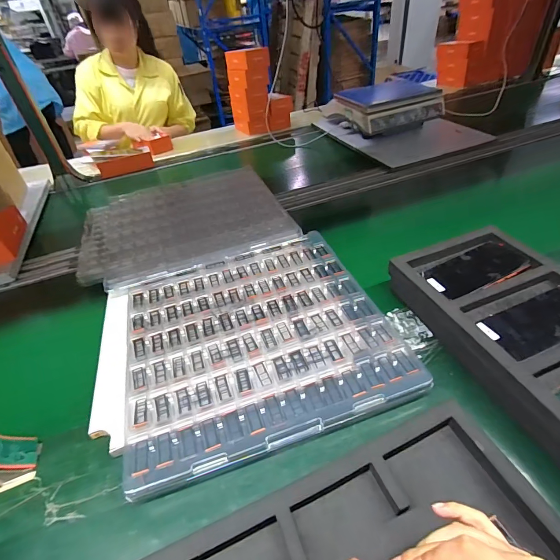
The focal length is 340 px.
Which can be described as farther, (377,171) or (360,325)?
(377,171)

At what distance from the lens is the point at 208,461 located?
38.5 cm

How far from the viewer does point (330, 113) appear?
1317mm

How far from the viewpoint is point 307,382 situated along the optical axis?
45.4 centimetres

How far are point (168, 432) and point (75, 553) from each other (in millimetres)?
143

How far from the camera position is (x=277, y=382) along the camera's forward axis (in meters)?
0.459

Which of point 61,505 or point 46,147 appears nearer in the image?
point 61,505

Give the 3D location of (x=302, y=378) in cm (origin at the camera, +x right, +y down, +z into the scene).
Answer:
(3.1, 13.5, 45.9)

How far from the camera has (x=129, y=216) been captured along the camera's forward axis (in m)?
0.813

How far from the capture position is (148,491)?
1.232 ft

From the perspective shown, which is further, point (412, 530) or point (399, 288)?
point (399, 288)

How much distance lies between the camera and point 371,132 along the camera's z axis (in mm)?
1097

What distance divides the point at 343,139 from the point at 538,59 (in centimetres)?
125.2

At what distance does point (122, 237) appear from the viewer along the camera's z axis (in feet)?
2.442

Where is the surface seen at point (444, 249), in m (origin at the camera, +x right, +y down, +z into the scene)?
(0.300, -0.056, 0.610)

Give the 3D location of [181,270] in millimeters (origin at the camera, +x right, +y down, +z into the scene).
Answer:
(-192, -18, 650)

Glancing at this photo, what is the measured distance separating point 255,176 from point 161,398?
2.100 ft

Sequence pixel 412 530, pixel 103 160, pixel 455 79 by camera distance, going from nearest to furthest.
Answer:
pixel 412 530 < pixel 103 160 < pixel 455 79

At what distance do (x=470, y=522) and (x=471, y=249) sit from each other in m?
0.449

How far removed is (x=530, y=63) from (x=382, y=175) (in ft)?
4.559

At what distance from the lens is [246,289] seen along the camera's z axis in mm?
607

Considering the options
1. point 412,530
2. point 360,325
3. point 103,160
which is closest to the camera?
point 412,530

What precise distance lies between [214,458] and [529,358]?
0.411 meters
